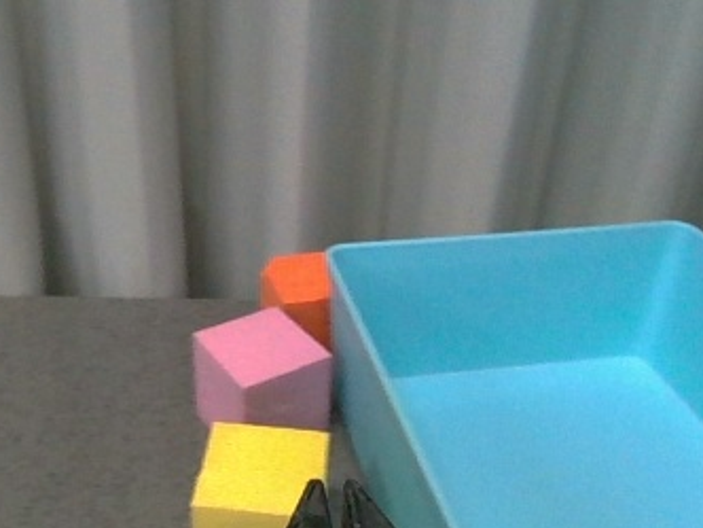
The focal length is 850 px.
Point (369, 363) and point (56, 431): which one is nearer to the camera? point (369, 363)
distance from point (369, 363) to point (519, 100)? Give it in inches. about 9.8 inches
Range to point (621, 102)? Give it in inches. about 24.6 inches
Which has the lower depth value, point (331, 306) or point (519, 100)? point (331, 306)
How far away from the viewer does point (655, 493) sit? Give it in inches. about 19.2 inches
What's the range from the camera to point (81, 465)? Give it in inches. about 18.4 inches
